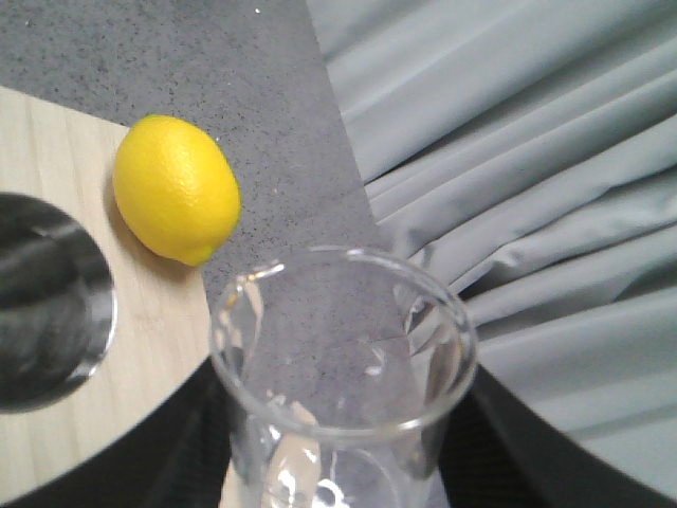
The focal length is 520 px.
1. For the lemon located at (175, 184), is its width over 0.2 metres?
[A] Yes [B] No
[B] No
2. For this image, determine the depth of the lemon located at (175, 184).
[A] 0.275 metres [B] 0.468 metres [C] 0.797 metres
[A] 0.275 metres
